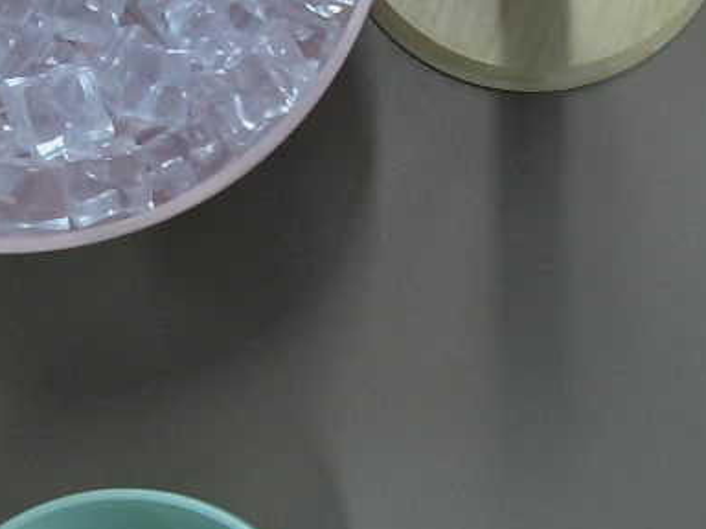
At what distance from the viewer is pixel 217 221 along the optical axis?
0.315m

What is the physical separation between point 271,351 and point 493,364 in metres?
0.082

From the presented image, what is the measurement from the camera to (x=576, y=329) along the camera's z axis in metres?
0.313

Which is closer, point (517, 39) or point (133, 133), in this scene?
point (133, 133)

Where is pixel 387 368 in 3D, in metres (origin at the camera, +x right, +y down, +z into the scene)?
(0.012, 0.038, 0.312)

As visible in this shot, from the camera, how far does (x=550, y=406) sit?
312 mm

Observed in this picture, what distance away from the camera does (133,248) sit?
314 mm

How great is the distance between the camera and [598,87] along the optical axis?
0.319 m

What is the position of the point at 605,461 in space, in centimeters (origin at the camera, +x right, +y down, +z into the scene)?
(9.2, 7.2, 31.1)

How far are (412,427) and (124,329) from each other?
11.2cm

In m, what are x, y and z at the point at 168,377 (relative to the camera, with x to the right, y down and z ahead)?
(-0.068, 0.041, 0.312)

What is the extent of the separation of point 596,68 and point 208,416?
19.1 cm

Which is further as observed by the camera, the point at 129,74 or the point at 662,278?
the point at 662,278

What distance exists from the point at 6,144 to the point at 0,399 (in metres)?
0.106

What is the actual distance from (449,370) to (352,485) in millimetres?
55

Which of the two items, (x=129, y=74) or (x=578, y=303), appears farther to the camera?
(x=578, y=303)

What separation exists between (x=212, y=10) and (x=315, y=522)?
0.594 feet

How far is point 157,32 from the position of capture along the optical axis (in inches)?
10.25

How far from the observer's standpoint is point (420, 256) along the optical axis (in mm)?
315

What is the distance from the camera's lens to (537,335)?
313 millimetres

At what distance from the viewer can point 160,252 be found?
31.4 centimetres
